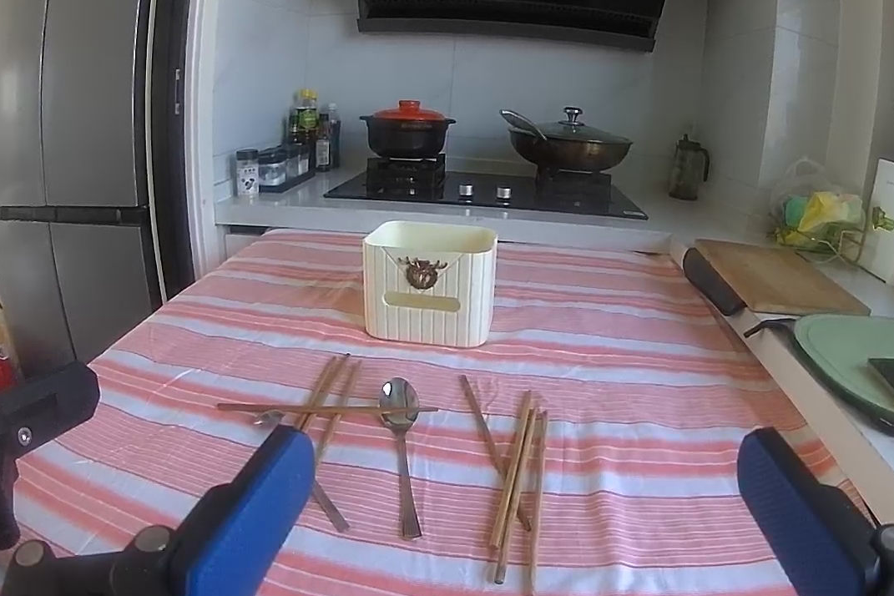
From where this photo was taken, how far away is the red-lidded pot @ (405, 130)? Approx. 121.5 cm
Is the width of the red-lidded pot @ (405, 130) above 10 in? No
